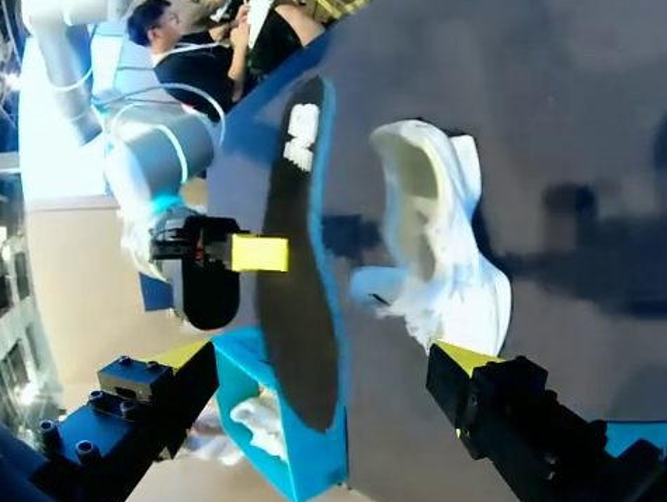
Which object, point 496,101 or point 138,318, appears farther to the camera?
point 138,318

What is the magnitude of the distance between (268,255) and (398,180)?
17.5 cm

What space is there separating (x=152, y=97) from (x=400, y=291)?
2.160 metres

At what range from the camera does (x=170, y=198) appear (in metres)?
0.379

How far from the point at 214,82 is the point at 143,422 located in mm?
1390

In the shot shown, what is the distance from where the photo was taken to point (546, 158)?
243 millimetres

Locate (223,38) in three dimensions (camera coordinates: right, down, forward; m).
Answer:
(-0.565, -1.095, 1.177)

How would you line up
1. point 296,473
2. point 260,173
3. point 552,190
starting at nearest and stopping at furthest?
point 552,190 < point 296,473 < point 260,173

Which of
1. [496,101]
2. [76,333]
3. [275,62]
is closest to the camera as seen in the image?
[496,101]

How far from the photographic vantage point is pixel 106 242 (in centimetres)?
172.9

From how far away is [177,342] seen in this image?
2.265 m

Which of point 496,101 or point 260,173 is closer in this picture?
point 496,101

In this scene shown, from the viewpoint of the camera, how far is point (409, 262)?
28.5 cm

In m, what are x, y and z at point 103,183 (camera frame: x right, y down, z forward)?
(-1.531, -0.425, 1.503)

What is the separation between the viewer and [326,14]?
4.953ft

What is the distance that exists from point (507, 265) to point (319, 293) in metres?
0.232

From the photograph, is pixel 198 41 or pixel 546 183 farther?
pixel 198 41

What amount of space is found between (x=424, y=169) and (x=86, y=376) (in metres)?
2.862

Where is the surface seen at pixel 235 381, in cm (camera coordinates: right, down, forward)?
(-26.7, 36.5, 73.5)

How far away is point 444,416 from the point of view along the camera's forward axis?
357 millimetres

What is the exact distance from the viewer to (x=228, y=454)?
1395 mm

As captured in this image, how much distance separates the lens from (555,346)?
0.809 ft

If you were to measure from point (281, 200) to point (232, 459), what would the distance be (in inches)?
71.92
